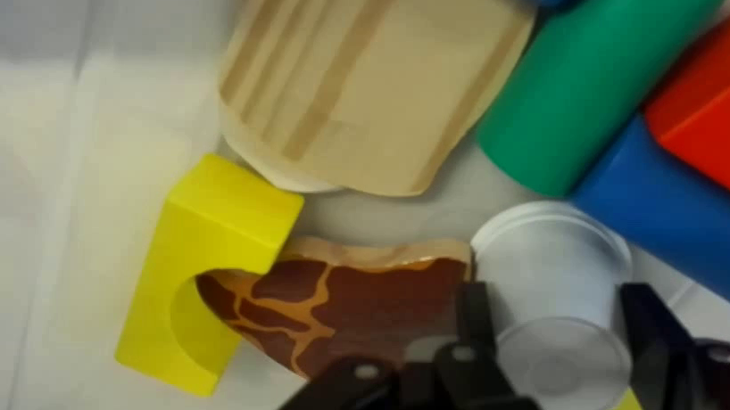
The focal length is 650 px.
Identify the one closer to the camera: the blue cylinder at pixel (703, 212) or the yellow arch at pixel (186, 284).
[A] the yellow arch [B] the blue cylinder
[B]
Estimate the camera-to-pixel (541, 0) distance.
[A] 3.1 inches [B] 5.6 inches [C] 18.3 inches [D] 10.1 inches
[B]
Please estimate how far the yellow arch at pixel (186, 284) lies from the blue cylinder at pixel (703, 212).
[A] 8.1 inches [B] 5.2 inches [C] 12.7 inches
[B]
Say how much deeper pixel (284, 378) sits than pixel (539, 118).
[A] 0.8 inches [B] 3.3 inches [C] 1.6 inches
[B]
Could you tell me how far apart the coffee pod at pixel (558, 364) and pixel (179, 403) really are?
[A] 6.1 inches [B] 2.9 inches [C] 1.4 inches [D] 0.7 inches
[A]
